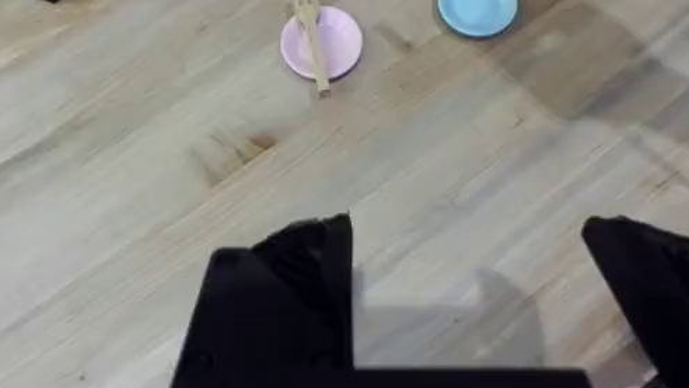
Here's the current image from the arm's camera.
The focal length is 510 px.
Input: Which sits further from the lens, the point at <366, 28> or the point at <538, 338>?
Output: The point at <366, 28>.
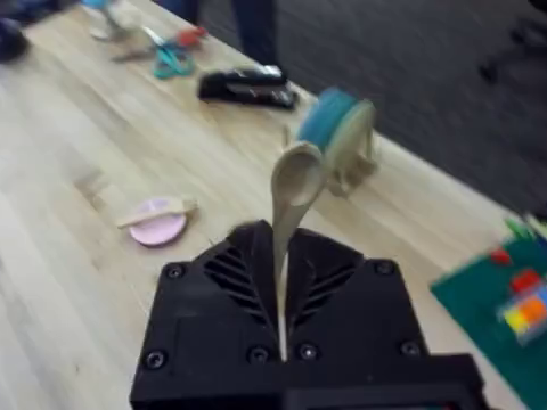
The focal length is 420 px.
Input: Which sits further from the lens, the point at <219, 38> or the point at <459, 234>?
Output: The point at <219, 38>.
